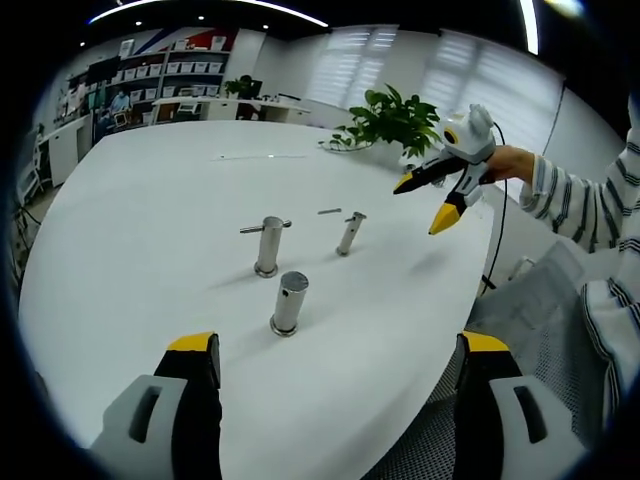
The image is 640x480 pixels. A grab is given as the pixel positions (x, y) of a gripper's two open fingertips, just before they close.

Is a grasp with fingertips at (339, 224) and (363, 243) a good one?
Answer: Yes

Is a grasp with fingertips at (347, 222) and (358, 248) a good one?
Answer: Yes

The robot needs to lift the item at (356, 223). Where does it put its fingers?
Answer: [[332, 230], [365, 236]]

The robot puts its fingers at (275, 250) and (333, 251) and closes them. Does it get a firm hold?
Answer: No

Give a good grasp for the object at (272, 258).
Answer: [[227, 248], [290, 247]]

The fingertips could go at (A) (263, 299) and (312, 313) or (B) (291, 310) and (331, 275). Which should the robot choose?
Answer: A

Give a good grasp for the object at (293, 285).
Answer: [[263, 298], [312, 312]]

